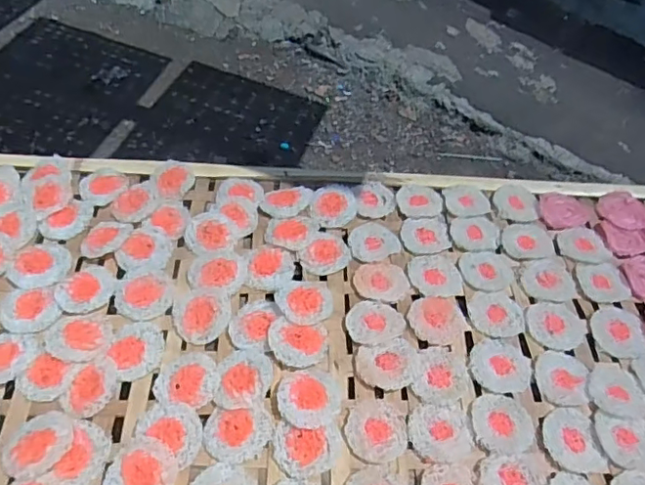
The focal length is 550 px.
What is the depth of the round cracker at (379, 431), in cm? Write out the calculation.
Endpoints: (343, 431), (406, 431)
True size ≈ 6.6 cm
Apparent size = 406 - 343 = 63 px
Distance = focal length · true size / apparent size = 550 · 6.6 / 63 = 57.6 cm
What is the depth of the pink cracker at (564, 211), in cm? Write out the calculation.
Endpoints: (539, 212), (589, 212)
True size ≈ 7.1 cm
Apparent size = 589 - 539 = 50 px
Distance = focal length · true size / apparent size = 550 · 7.1 / 50 = 78.1 cm
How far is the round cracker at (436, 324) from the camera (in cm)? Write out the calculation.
Endpoints: (407, 320), (465, 320)
True size ≈ 6.9 cm
Apparent size = 465 - 407 = 58 px
Distance = focal length · true size / apparent size = 550 · 6.9 / 58 = 65.4 cm
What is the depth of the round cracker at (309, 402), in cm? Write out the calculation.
Endpoints: (276, 399), (342, 399)
True size ≈ 7.0 cm
Apparent size = 342 - 276 = 66 px
Distance = focal length · true size / apparent size = 550 · 7.0 / 66 = 58.3 cm
